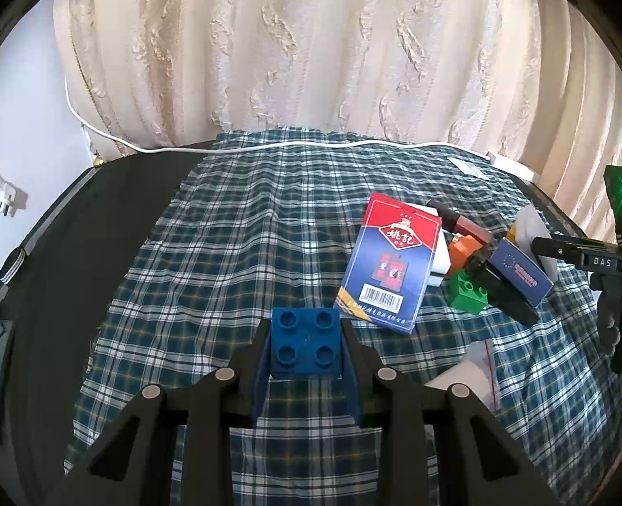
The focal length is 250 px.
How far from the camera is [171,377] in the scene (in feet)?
0.434

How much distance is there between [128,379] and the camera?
0.404ft

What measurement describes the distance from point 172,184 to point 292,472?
35.5cm

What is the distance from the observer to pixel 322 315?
0.353ft

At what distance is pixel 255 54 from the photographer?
33.0 cm

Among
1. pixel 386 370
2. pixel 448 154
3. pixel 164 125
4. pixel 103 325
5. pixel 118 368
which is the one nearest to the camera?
pixel 386 370

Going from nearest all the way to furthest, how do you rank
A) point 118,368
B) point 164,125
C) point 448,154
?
point 118,368 < point 164,125 < point 448,154

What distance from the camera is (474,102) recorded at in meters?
0.379

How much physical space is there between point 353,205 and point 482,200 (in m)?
0.230

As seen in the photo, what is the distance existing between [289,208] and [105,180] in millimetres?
394

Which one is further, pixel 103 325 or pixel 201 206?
pixel 201 206

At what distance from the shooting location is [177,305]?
0.568ft

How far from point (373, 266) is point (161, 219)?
0.234 m

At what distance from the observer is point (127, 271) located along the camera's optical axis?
192mm

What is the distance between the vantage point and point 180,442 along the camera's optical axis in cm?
10.2

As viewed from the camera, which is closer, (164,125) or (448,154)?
(164,125)

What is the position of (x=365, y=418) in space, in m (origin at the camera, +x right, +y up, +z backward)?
(0.016, -0.048, -0.060)

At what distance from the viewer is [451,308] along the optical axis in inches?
7.35

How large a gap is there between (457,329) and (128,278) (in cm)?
29.1

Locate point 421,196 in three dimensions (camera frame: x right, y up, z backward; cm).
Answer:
(15.2, 7.8, -31.1)

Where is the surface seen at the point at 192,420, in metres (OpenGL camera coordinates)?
(-0.031, -0.044, -0.049)

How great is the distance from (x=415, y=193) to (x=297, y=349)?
287 mm

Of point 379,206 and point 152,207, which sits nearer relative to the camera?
point 379,206
